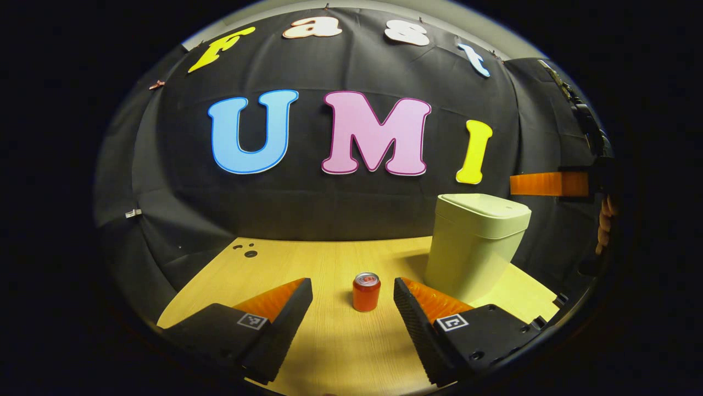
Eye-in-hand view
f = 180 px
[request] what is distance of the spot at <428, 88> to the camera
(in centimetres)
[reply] Around 46.9 centimetres
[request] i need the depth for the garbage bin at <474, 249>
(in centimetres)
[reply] Around 25.6 centimetres
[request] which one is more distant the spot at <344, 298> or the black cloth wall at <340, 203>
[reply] The black cloth wall at <340, 203>
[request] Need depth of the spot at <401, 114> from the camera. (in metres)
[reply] Around 0.495 metres
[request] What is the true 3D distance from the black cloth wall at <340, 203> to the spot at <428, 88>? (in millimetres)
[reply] Around 590 millimetres
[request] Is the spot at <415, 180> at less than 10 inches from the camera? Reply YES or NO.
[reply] NO
